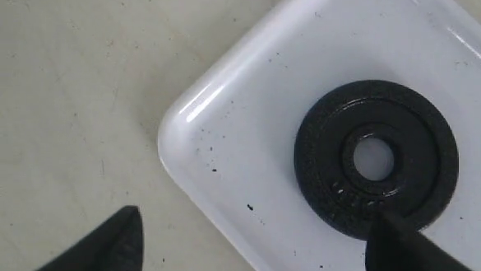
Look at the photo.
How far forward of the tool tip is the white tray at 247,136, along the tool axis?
12.9 centimetres.
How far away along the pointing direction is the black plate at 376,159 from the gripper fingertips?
11.8 centimetres.
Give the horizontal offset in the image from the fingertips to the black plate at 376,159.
Right 7.0 centimetres.
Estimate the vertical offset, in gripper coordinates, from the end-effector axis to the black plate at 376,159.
Down 3.1 centimetres.
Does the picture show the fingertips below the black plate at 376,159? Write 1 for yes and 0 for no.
1.
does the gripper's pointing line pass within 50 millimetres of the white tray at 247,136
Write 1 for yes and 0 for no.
1
